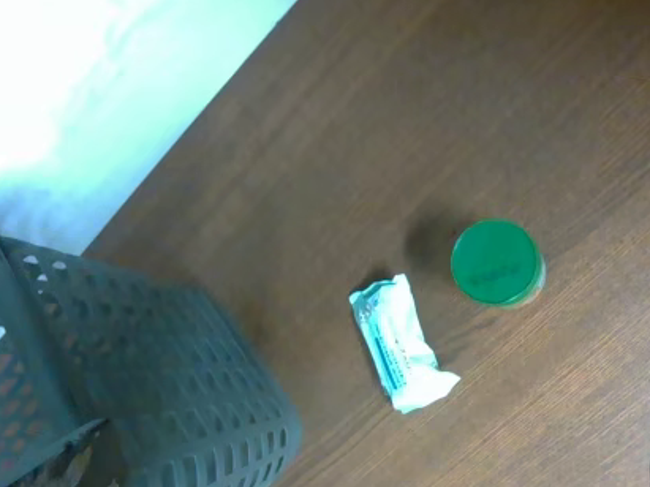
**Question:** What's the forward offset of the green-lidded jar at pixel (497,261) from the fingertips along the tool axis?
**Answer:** 284 millimeters

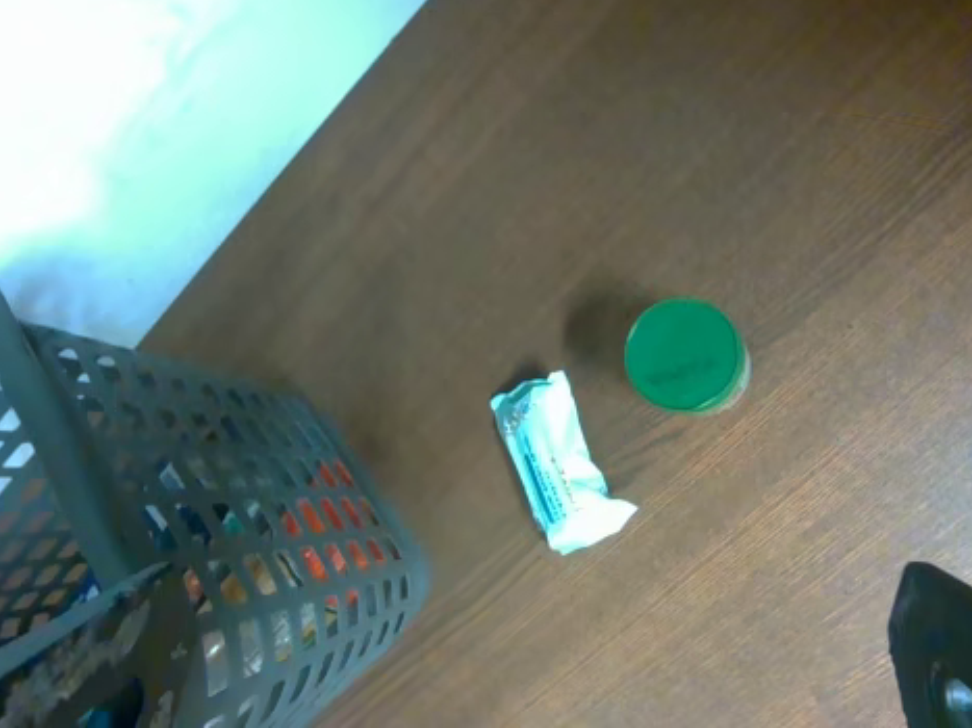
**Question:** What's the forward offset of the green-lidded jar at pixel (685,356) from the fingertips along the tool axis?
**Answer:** 281 millimeters

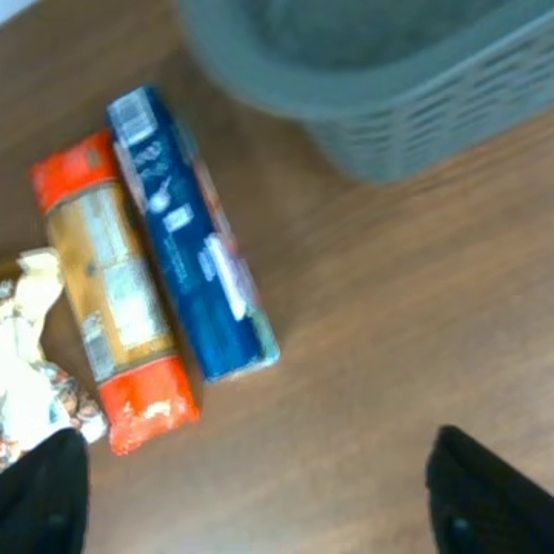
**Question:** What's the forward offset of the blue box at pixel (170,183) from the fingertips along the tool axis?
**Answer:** 348 millimeters

